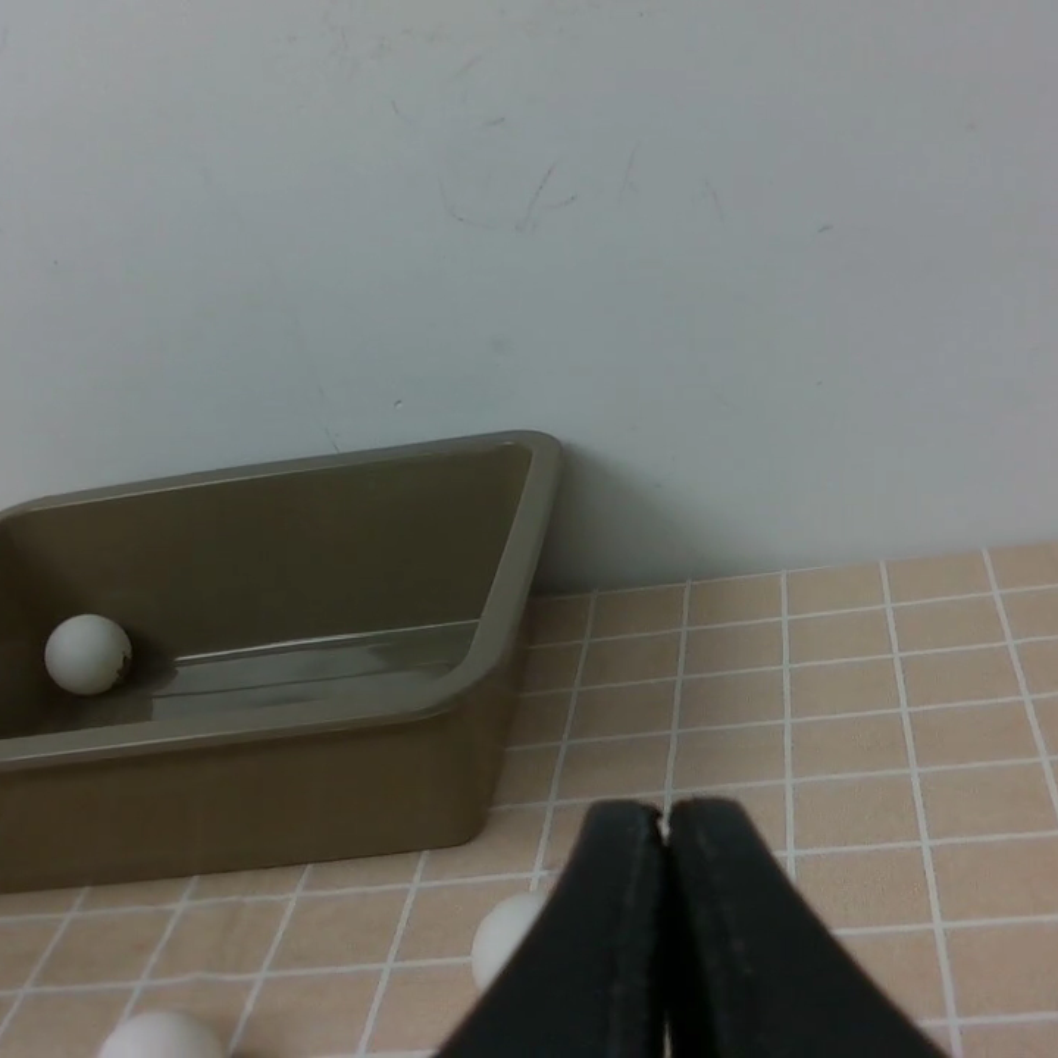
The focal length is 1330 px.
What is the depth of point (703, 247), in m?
0.586
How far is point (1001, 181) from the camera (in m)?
0.556
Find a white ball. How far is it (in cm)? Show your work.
Pixel: (85, 651)
Endpoints: (58, 684), (117, 624)
Size in pixels = √((117 − 58)² + (684 − 624)²) = 84 px
Physical size ≈ 3.9 cm
Depth = focal length × physical size / size in pixels = 1330 × 3.9 / 84 = 61.8 cm
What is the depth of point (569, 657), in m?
0.627
